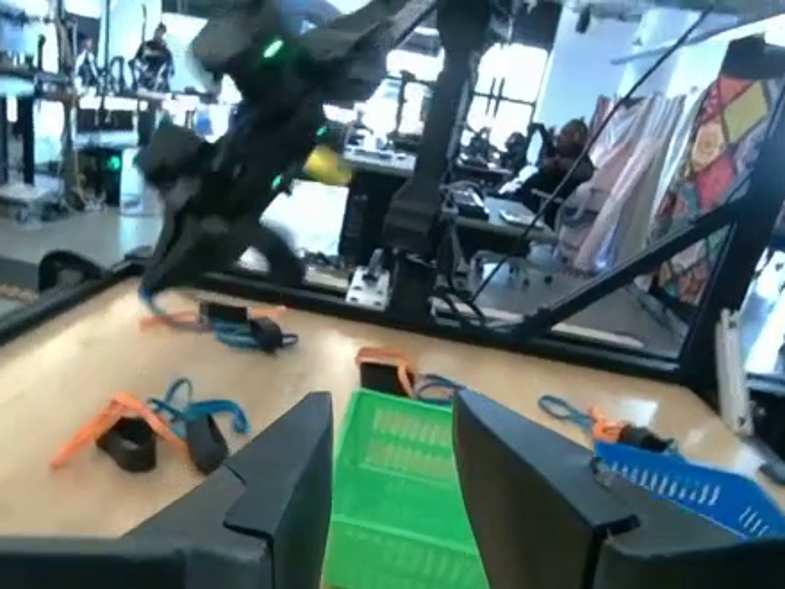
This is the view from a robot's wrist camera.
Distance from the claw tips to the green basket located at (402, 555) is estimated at 0.208m.
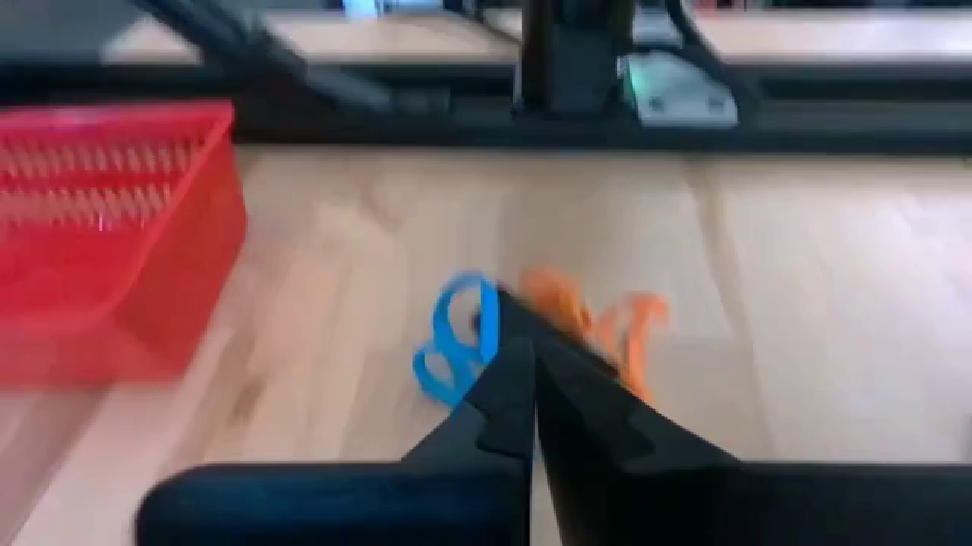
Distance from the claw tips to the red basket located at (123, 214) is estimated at 0.233m.
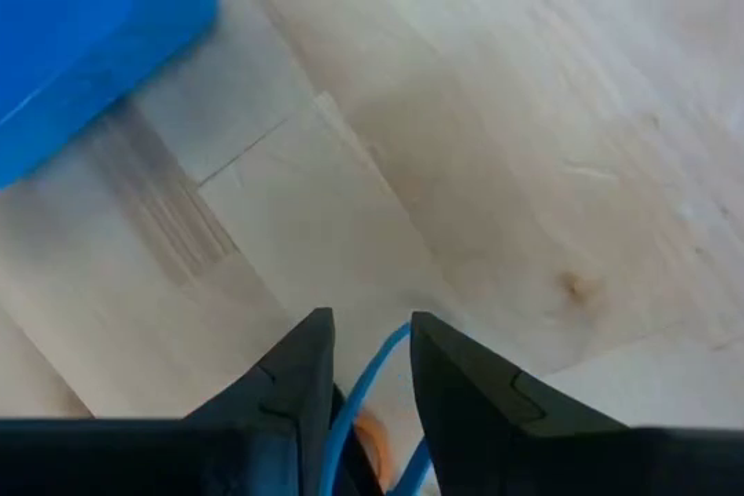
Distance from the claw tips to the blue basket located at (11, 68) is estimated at 0.126m.
